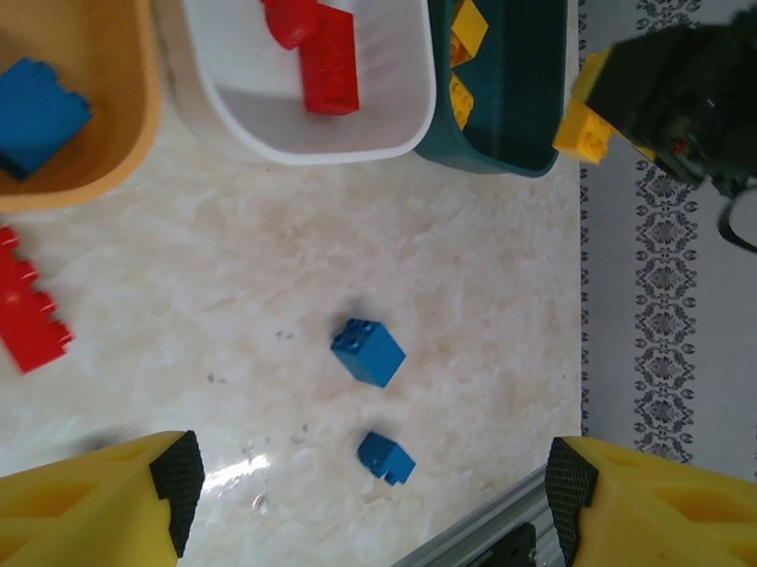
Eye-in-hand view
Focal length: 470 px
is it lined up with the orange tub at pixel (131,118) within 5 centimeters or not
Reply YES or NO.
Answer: NO.
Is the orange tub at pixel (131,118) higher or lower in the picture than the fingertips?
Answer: Higher.
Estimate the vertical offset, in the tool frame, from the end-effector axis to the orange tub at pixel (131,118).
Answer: 4.9 centimeters up.
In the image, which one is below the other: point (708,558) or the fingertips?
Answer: Point (708,558).
